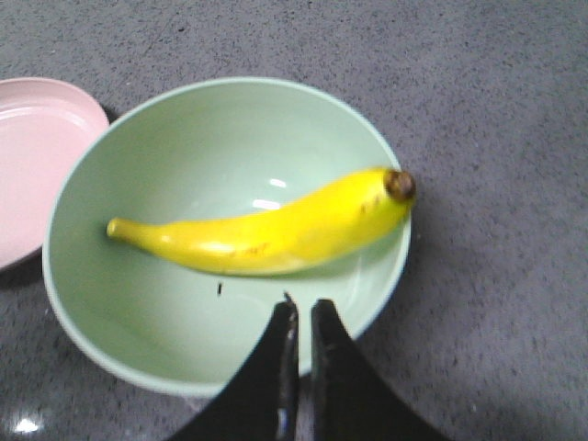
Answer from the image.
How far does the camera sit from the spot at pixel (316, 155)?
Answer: 31.1 centimetres.
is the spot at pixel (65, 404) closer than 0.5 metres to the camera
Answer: Yes.
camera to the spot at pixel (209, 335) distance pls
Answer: 28.1 centimetres.
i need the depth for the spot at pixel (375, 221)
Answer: 22.9 centimetres.
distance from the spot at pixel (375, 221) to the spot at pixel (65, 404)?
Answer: 22.3 centimetres.
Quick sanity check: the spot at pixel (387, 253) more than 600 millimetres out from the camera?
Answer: No.
